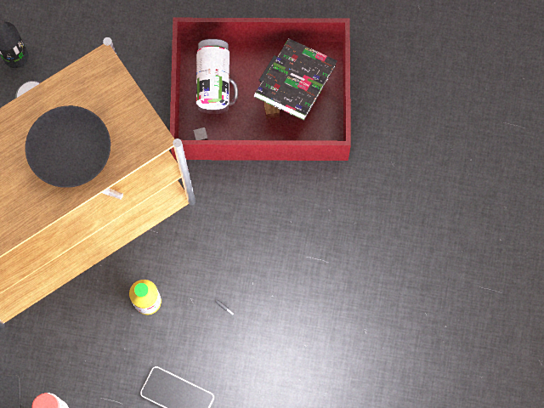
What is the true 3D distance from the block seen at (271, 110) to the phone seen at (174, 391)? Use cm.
67 centimeters

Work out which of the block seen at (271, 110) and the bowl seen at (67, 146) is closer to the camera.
The bowl

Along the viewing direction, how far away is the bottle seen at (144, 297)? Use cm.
294 centimeters

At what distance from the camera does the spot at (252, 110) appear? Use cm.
317 centimeters

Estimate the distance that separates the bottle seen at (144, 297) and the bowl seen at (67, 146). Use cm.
43 centimeters

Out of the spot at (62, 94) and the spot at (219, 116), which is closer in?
The spot at (62, 94)

